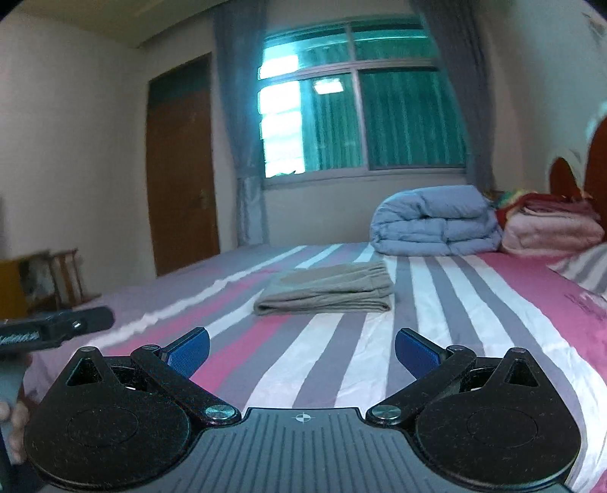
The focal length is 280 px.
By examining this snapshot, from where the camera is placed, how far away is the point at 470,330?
37.6 centimetres

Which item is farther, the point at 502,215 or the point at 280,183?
the point at 280,183

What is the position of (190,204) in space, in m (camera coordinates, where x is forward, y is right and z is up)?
(2.239, -0.975, 0.488)

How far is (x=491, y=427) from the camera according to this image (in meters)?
0.044

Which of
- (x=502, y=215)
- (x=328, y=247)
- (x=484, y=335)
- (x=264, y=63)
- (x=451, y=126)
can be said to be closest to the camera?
(x=484, y=335)

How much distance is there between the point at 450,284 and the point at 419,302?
14.7 centimetres

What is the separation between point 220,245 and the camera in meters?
2.254

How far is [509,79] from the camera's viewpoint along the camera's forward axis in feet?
4.387

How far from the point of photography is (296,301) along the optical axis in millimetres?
557

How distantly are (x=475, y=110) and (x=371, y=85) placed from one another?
79.5 centimetres

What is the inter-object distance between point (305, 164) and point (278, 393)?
1978 millimetres

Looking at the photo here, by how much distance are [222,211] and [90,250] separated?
47.16 inches

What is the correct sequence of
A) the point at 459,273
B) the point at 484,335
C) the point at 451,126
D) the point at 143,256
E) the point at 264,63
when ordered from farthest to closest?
the point at 143,256 → the point at 264,63 → the point at 451,126 → the point at 459,273 → the point at 484,335

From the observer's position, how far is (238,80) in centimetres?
180.7

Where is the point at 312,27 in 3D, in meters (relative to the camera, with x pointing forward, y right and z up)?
(1.733, 0.061, 1.925)

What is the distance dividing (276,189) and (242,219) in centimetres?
34.1

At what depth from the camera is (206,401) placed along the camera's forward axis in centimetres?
6.1

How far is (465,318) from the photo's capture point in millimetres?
422

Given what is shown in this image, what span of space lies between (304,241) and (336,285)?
149.0 cm

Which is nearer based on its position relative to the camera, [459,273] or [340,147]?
[459,273]

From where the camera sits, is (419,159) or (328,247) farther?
(419,159)

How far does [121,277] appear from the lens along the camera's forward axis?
7.067 feet

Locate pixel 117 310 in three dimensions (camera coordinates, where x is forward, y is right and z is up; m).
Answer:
(0.604, -0.481, -0.124)
